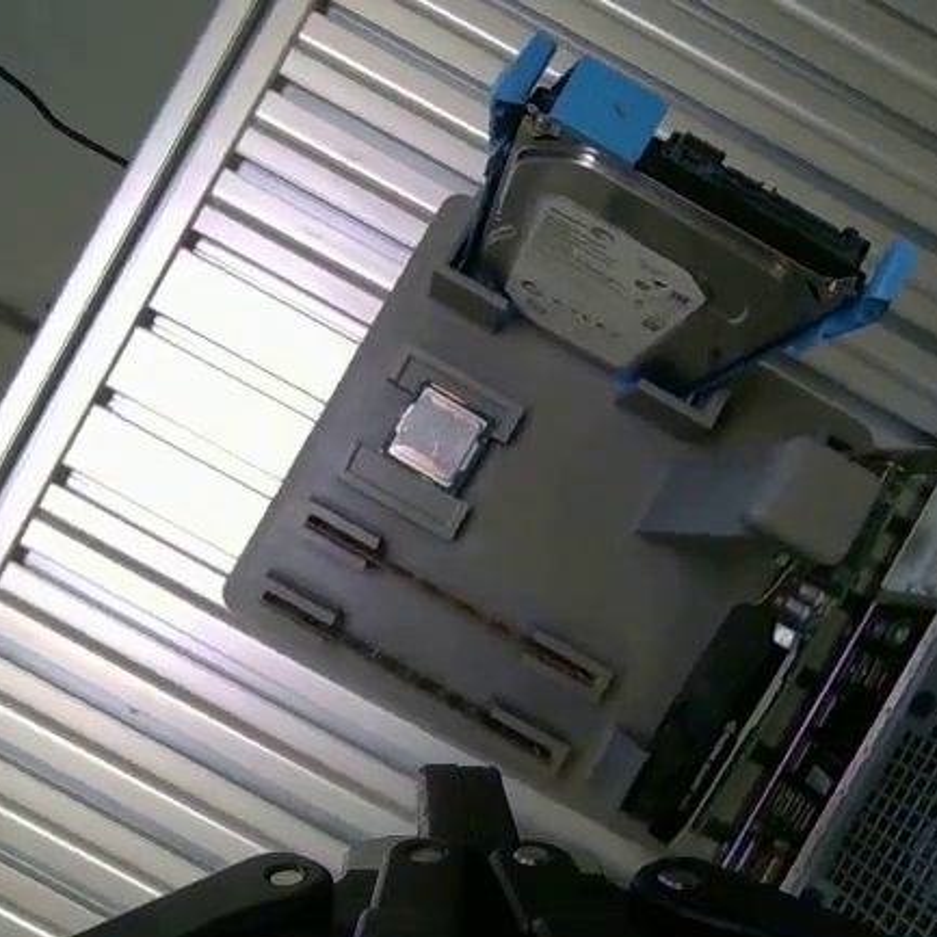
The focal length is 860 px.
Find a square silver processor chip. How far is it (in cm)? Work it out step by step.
Pixel: (438, 433)
Edges: (401, 415), (474, 458)
Size in pixels = sqrt((474 - 401)^2 + (458 - 415)^2) = 85 px
Actual size ≈ 3.5 cm
Depth = focal length * actual size / size in pixels = 860 * 3.5 / 85 = 35.4 cm
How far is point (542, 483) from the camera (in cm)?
36.9
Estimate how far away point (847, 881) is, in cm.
29.6
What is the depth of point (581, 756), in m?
0.370
